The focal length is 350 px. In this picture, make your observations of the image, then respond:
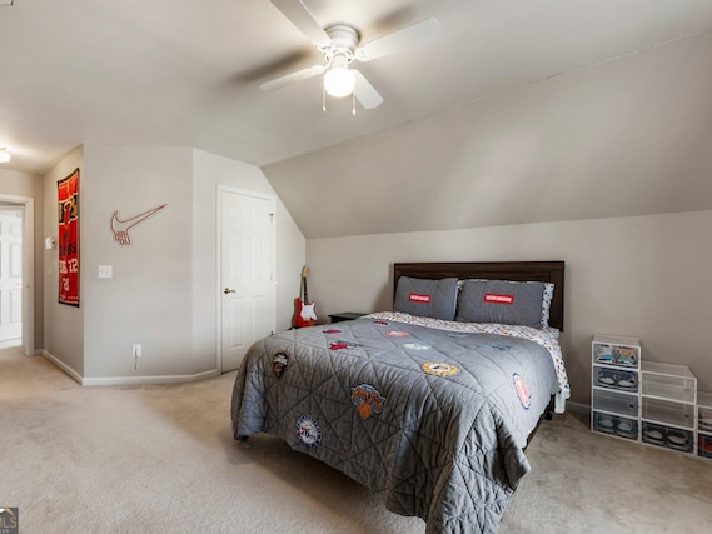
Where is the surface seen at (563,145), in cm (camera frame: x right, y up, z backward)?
(153, 90, -271)

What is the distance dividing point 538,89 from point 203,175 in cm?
305

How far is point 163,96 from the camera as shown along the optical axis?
97.3 inches

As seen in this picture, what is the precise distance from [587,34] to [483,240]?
190 centimetres

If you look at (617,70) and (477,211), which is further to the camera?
(477,211)

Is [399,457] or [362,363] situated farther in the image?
[362,363]

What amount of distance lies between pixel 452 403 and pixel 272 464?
4.04 ft

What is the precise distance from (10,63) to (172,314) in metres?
2.25

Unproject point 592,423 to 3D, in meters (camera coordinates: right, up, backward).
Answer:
(1.70, -1.13, -2.65)

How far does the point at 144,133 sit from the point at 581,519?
13.3 feet

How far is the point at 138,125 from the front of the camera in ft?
9.69

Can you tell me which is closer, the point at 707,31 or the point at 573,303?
the point at 707,31

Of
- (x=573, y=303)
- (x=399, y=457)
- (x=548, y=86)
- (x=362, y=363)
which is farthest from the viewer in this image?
(x=573, y=303)

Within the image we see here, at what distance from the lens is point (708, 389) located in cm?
264

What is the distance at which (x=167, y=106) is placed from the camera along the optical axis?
2629 mm

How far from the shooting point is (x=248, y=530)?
1546 millimetres

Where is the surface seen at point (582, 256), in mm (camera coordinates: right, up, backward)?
(1884, 83, -3063)

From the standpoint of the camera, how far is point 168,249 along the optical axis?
3.48 metres

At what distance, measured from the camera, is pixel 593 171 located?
109 inches

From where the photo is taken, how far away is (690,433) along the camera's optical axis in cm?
236

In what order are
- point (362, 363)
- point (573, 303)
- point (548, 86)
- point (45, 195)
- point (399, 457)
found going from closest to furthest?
point (399, 457) → point (362, 363) → point (548, 86) → point (573, 303) → point (45, 195)

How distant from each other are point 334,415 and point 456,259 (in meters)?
2.34

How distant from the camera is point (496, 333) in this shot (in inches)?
107
